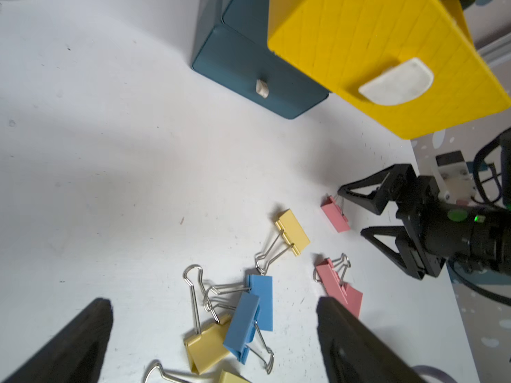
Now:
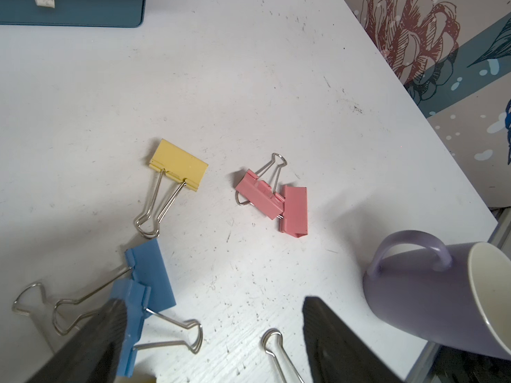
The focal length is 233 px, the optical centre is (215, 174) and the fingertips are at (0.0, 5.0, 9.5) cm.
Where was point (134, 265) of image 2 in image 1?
[251, 287]
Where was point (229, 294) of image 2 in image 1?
[293, 344]
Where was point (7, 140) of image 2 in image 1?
[206, 163]
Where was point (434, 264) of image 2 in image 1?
out of view
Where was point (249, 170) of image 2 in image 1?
[329, 258]
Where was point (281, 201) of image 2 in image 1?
[344, 294]
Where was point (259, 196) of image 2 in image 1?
[334, 283]
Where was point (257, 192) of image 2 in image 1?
[332, 278]
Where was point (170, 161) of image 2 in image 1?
[288, 226]
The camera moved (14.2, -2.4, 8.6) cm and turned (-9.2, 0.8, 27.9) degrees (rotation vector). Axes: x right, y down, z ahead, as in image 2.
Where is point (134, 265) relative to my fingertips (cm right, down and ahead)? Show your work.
Match in image 1: (251, 287)
Lens distortion: small
With the camera's turn undone = (251, 287) rotated by (9.2, -0.8, -27.9) degrees = (283, 218)
Shift in x = 283 - 134 = 149 px
Pixels from centre = 283 - 215 = 68 px
Depth = (focal length · move right - pixels from centre · move ahead) / shift = (233 · 14.2 - 68 · 8.6) / 149 = (3308.6 - 584.8) / 149 = 2723.8 / 149 = 18.3 cm
Right of the camera ≈ -6.3 cm
Down from the camera ≈ 6.7 cm
From the fingertips = (right, down, depth) - fingertips = (-6.3, 6.7, 18.3) - (0.0, 5.0, 9.5) = (-6.3, 1.7, 8.8) cm
If I closed now, would that point be between the fingertips? no
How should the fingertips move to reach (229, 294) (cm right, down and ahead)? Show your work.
Match in image 1: (293, 344)
Lens distortion: small
With the camera's turn undone = (293, 344) rotated by (9.2, -0.8, -27.9) degrees = (339, 244)
Shift in x = 339 - 229 = 110 px
Pixels from centre = 339 - 215 = 124 px
Depth = (focal length · move right - pixels from centre · move ahead) / shift = (233 · 14.2 - 124 · 8.6) / 110 = (3308.6 - 1066.4) / 110 = 2242.2 / 110 = 20.4 cm
Right of the camera ≈ 1.3 cm
Down from the camera ≈ 9.9 cm
From the fingertips = (right, down, depth) - fingertips = (1.3, 9.9, 20.4) - (0.0, 5.0, 9.5) = (1.3, 4.9, 10.9) cm
If I closed now, would that point be between the fingertips? no
